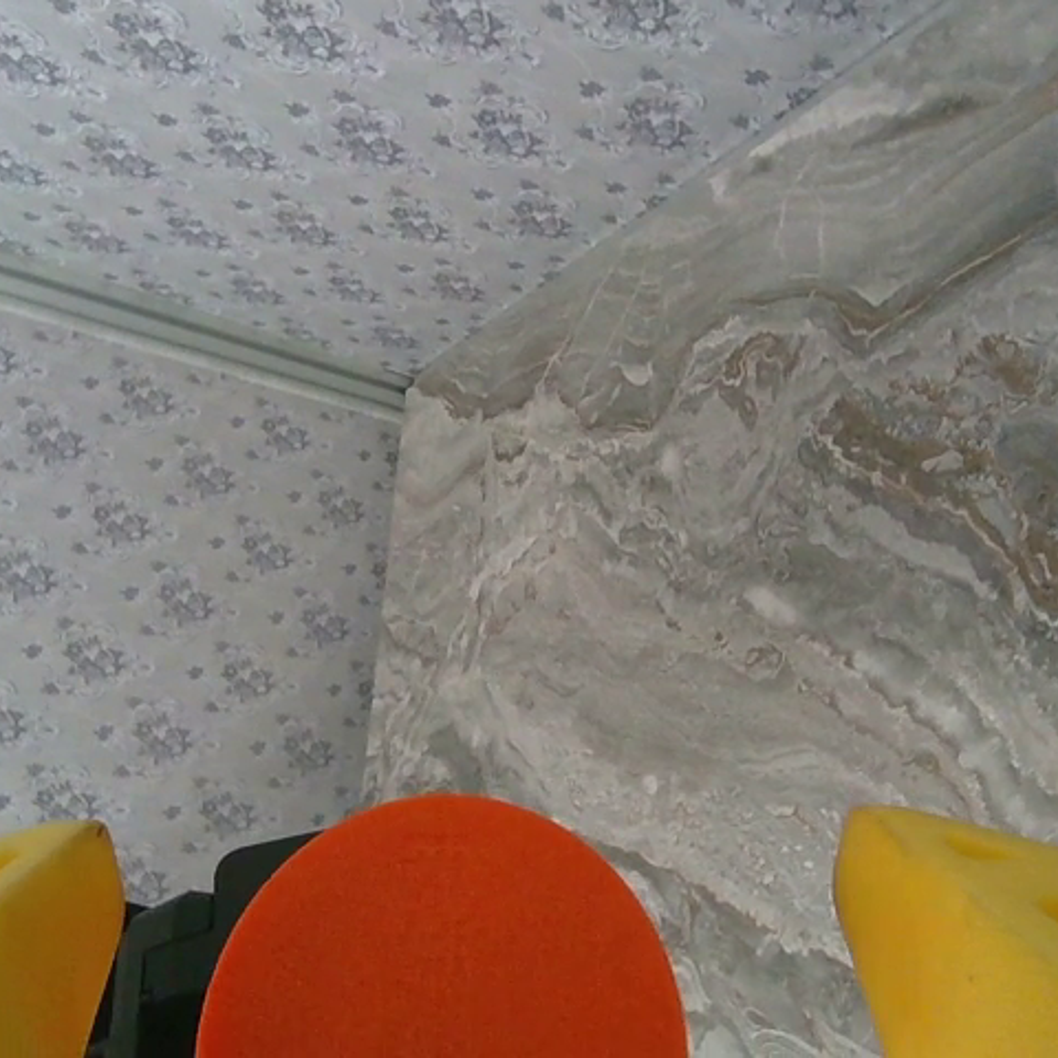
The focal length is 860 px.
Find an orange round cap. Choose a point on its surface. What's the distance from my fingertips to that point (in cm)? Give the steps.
Where the fingertips would meet: pixel (477, 855), depth ≈ 9.3 cm
Orange round cap: pixel (444, 926), depth ≈ 9.5 cm
Ahead = object depth − fingertip depth = 9.5 − 9.3 = 0.2 cm
Right of the fingertips ≈ -0.4 cm
Down from the fingertips ≈ 0.9 cm
Straight-line distance = √(ahead² + right² + down²) = √(0.2² + (-0.4)² + 0.9²) = 1.0 cm
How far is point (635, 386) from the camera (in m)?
0.517
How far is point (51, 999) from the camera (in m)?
0.080
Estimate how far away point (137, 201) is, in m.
0.617
